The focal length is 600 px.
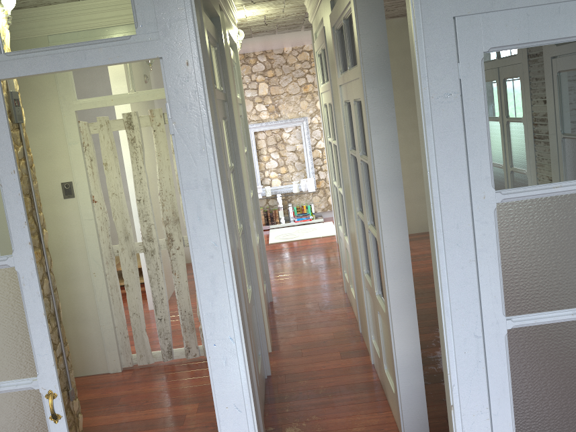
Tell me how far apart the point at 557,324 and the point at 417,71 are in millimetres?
971

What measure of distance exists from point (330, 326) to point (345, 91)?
7.71 ft

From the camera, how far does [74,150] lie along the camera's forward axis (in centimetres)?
467

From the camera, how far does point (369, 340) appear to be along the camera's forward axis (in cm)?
451

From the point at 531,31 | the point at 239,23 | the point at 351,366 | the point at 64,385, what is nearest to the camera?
the point at 531,31

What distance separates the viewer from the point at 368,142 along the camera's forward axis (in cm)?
314

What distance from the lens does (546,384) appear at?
81.4 inches

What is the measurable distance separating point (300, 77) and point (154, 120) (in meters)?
5.77

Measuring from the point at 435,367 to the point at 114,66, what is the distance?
4.28m

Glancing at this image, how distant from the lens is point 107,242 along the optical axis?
15.9ft

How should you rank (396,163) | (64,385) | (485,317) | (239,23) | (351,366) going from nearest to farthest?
(485,317) < (396,163) < (64,385) < (351,366) < (239,23)

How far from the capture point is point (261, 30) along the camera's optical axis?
738 cm

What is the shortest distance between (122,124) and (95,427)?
2.26 meters

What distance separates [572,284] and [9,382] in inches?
75.9

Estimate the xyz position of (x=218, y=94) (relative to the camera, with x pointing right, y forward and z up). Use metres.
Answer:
(-0.42, 3.60, 0.74)

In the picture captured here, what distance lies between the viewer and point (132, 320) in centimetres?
497

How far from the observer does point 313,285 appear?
21.9 feet

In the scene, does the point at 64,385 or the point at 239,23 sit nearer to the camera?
the point at 64,385

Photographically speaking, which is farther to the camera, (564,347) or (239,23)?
(239,23)

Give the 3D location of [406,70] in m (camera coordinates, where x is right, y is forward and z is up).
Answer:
(1.63, 8.10, 2.00)

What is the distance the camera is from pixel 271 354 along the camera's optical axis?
4962mm

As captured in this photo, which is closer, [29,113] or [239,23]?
[29,113]

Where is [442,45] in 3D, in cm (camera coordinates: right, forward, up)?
(48, 184, 53)
